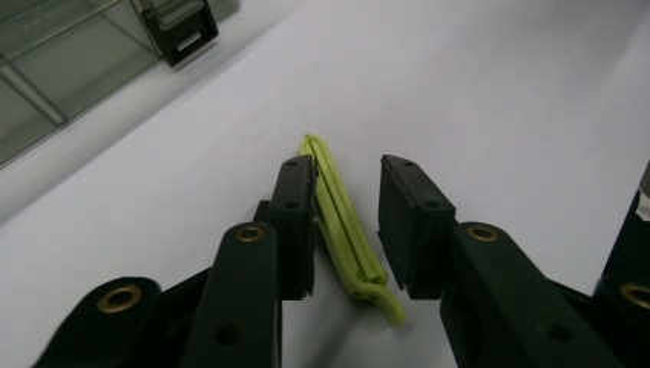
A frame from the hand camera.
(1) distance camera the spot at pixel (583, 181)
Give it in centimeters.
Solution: 12.8
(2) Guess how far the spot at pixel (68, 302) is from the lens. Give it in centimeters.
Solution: 10.1
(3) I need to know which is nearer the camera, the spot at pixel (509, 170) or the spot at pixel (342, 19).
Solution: spot at pixel (509, 170)
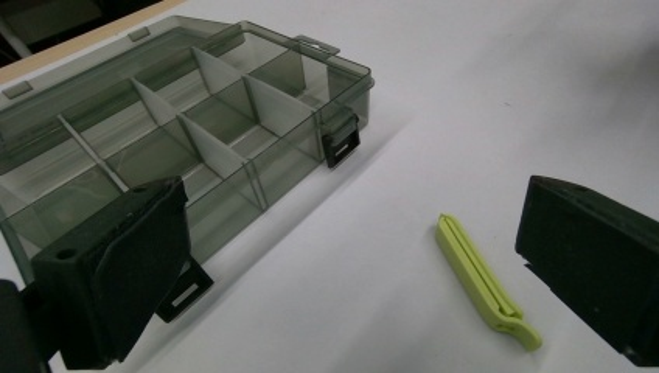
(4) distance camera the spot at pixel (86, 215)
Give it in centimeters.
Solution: 18.2
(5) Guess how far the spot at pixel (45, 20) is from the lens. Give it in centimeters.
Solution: 121.9
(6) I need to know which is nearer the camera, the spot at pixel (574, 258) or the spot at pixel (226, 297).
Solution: spot at pixel (574, 258)
